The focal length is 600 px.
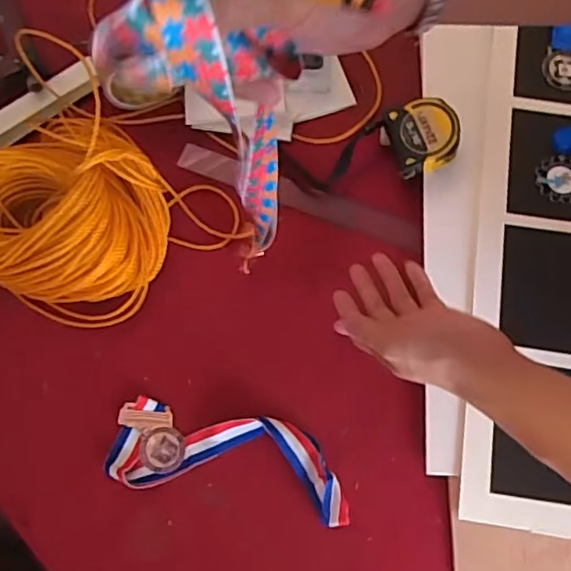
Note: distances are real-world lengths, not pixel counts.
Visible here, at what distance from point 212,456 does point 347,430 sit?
12.1 cm

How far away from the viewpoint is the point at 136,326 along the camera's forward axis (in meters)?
0.558

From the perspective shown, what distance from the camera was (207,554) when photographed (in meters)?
0.503

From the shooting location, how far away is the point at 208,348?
1.819 ft

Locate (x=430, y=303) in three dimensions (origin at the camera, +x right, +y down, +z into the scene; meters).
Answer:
(0.124, 0.016, 0.513)

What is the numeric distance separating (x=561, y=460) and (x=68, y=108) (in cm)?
55.8

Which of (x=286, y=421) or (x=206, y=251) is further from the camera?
(x=206, y=251)

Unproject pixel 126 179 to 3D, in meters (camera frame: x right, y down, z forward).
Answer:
(-0.144, -0.096, 0.545)

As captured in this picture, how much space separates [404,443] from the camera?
52.3cm

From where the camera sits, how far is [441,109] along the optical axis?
56.9 cm

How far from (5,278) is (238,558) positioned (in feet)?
1.054

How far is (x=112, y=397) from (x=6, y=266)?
0.150 metres

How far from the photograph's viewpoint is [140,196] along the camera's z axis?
0.562 m

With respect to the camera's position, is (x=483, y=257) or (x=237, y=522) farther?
(x=483, y=257)

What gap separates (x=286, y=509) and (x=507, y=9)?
1.321ft

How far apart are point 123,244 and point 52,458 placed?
19.4cm

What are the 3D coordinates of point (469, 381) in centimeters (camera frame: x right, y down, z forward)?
(12.7, 6.7, 41.4)

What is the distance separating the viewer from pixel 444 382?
17.00 inches

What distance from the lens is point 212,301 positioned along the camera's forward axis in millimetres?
569

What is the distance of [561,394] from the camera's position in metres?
0.382
